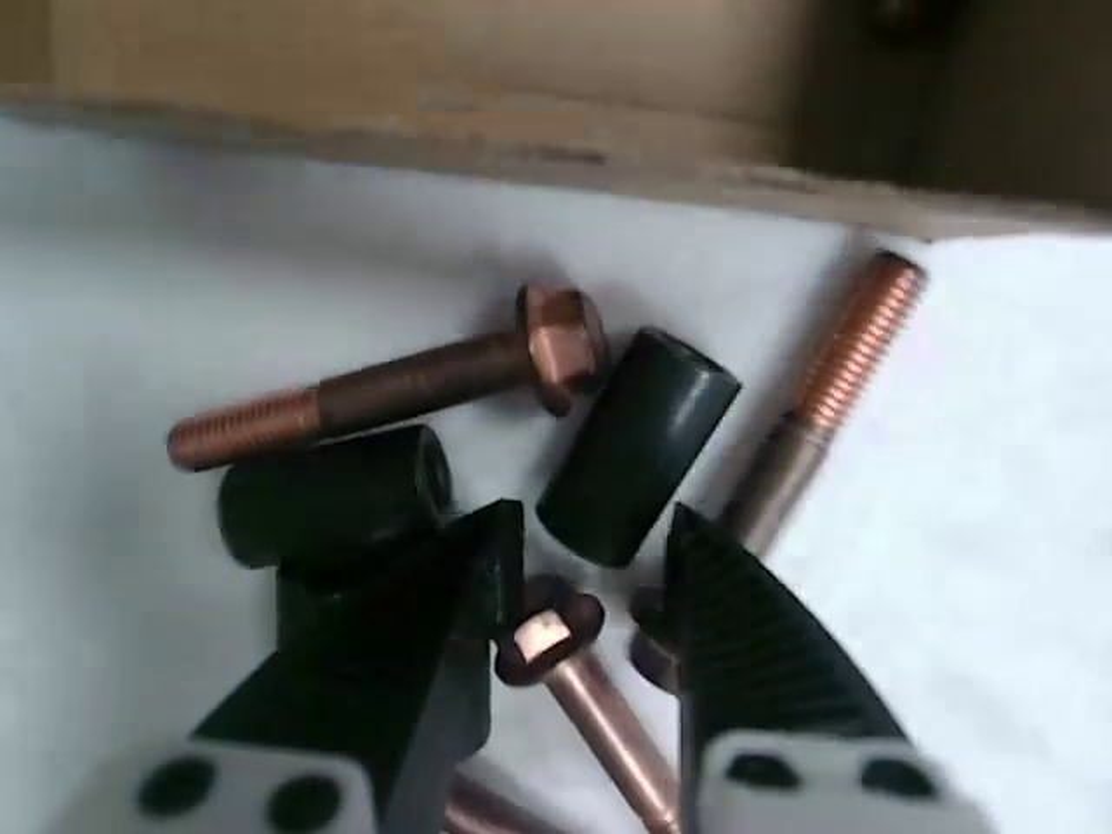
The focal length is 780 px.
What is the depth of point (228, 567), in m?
0.151
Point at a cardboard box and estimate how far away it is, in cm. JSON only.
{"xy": [419, 72], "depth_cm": 12.6}
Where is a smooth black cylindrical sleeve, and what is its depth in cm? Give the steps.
Pixel: (635, 443)
Edges: (568, 550), (696, 349)
Size in the image = √((696 − 568)² + (550 − 349)²) = 238 px
Actual size ≈ 3.9 cm
Depth = focal length × actual size ÷ size in the image = 780 × 3.9 ÷ 238 = 12.8 cm
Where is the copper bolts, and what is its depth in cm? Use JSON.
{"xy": [374, 391], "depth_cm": 13.4}
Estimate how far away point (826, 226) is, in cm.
12.6
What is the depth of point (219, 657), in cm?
15.6
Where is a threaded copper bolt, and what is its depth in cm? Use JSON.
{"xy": [553, 638], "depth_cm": 13.1}
